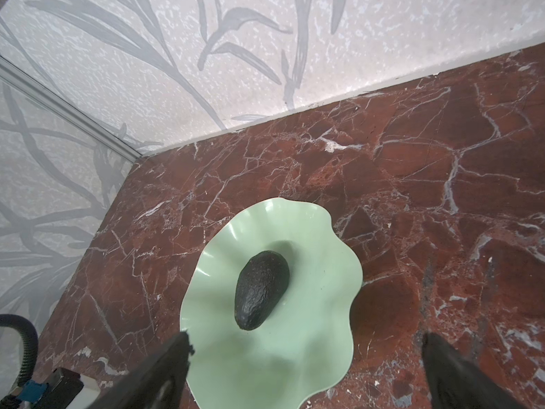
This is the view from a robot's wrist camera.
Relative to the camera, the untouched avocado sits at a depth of 0.274 metres.
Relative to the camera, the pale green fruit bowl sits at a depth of 0.263 metres.
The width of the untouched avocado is 0.055 metres.
